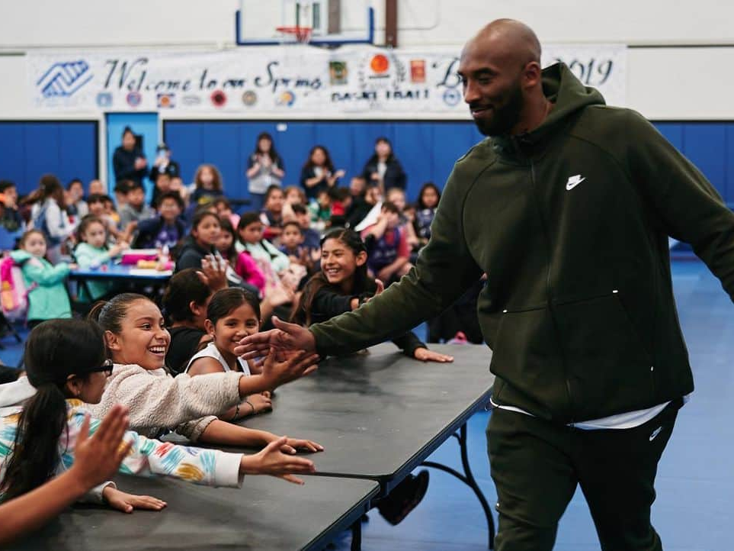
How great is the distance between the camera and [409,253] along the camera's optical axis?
32.1 ft

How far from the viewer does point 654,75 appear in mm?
15576

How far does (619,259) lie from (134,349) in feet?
5.23

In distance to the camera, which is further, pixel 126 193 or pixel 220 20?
pixel 220 20

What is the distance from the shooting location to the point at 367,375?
170 inches

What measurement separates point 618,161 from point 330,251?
2787 mm

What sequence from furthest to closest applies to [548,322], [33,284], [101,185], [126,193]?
[101,185], [126,193], [33,284], [548,322]

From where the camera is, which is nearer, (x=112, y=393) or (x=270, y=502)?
(x=270, y=502)

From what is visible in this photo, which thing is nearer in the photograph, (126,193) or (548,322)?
(548,322)

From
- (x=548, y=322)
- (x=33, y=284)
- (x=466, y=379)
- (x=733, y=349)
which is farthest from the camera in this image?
(x=733, y=349)

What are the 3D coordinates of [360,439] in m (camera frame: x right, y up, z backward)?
(-0.02, -0.48, -3.18)

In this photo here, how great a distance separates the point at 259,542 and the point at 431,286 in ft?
2.99

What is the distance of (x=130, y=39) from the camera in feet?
56.4

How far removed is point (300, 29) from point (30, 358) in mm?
13589

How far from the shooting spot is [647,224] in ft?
8.27

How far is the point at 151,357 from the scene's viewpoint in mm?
3344

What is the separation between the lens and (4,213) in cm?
1248

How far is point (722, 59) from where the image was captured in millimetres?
15408

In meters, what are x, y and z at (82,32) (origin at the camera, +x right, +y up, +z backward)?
(-4.59, 3.92, -17.37)

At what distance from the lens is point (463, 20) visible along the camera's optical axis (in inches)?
636

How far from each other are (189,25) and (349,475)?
15.2 metres

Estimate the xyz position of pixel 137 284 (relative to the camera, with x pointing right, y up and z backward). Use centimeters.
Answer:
(-177, -7, -831)

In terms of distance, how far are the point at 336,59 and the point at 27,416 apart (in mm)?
14396
